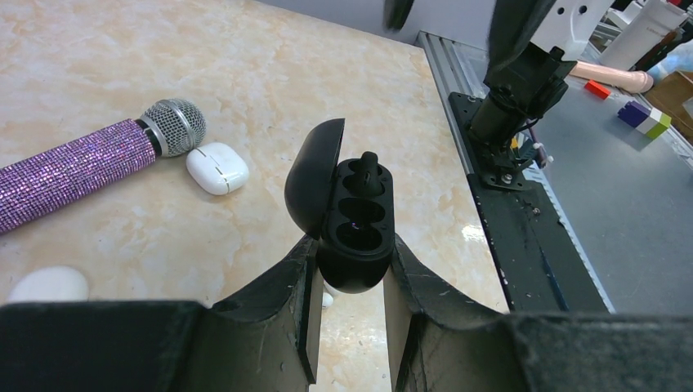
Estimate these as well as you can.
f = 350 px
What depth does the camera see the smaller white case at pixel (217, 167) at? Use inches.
It's roughly 12.2 in from the lens.
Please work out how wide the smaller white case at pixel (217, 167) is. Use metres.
Approximately 0.044 m.
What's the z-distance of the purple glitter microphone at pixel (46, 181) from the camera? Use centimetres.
About 24.6 cm.
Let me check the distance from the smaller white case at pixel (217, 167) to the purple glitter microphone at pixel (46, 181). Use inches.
That's roughly 4.6 in.
